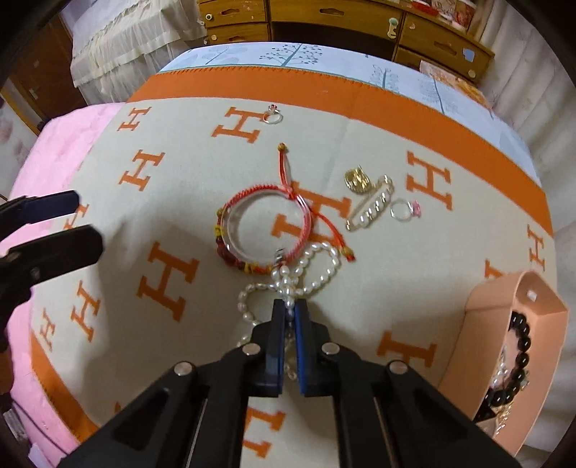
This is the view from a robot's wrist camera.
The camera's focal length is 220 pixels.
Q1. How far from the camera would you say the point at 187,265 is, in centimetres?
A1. roughly 14.1 cm

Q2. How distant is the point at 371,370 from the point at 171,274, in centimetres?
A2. roughly 13.7 cm

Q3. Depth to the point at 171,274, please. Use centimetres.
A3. roughly 14.0 cm

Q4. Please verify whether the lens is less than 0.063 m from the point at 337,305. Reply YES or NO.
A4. NO

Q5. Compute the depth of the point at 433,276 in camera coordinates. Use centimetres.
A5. roughly 13.0 cm

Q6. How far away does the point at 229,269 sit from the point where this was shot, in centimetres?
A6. roughly 13.9 cm

